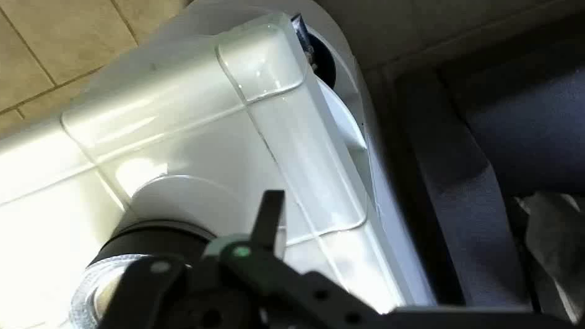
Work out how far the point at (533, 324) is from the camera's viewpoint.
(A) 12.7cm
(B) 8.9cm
(B)
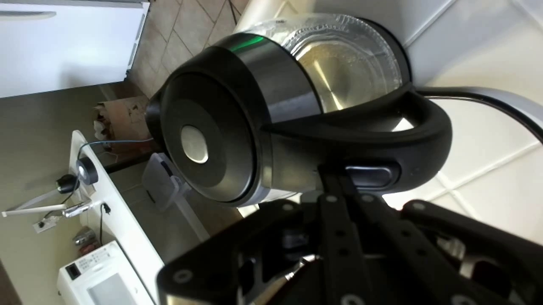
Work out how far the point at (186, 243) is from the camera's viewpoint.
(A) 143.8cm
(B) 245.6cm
(B)
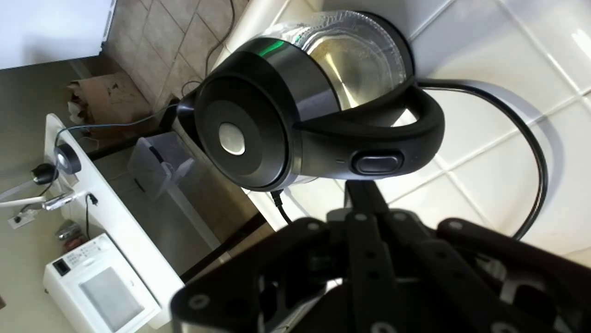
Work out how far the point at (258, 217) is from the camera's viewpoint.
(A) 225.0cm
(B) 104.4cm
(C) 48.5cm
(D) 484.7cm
(A)
